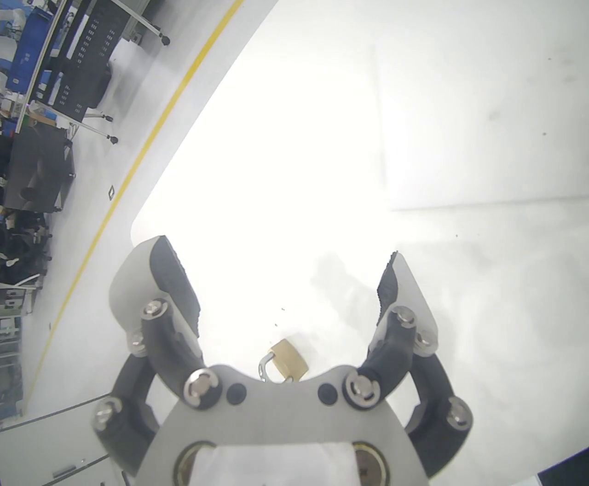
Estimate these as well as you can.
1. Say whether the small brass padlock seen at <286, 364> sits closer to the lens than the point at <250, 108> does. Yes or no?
yes
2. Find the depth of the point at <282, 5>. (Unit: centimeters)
~30.0 cm
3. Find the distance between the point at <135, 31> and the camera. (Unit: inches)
~81.8 in
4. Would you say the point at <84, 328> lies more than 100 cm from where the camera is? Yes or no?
yes
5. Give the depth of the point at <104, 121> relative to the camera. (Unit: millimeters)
~2372 mm
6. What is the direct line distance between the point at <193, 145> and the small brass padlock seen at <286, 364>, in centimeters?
~37.1 cm
